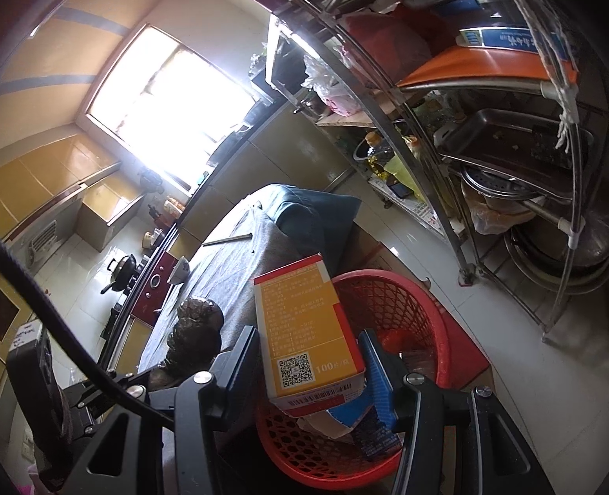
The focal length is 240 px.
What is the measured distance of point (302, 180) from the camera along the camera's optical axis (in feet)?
5.576

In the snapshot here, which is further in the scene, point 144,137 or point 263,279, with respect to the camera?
point 144,137

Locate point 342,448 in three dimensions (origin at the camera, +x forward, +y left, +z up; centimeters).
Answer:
(21.5, -4.6, -24.2)

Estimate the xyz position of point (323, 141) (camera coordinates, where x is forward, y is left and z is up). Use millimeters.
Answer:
(1575, -131, 744)

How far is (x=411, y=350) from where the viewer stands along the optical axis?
258 millimetres

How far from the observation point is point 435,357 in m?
0.227

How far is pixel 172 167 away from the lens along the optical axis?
209.1 centimetres

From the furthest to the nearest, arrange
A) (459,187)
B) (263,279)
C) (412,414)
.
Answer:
(459,187)
(263,279)
(412,414)

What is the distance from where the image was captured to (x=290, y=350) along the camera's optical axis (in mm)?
105

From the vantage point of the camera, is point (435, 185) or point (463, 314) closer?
point (435, 185)

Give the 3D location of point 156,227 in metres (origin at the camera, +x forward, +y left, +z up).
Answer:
(2.114, 1.502, 0.232)

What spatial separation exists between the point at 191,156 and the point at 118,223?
951 millimetres

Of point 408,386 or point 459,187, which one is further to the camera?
point 459,187

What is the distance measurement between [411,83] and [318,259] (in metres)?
0.331

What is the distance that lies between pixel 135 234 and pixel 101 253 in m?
0.505

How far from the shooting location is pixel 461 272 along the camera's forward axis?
2.212 ft

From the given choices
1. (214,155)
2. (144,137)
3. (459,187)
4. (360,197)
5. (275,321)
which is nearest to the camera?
(275,321)

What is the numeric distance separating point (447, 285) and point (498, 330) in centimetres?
25.6

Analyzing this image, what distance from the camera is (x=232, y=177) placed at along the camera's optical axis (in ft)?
5.374

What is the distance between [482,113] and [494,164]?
0.636 feet

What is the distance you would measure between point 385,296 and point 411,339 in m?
0.071

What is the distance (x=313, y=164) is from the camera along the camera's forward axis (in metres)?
1.652

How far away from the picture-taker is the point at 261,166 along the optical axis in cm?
162.2
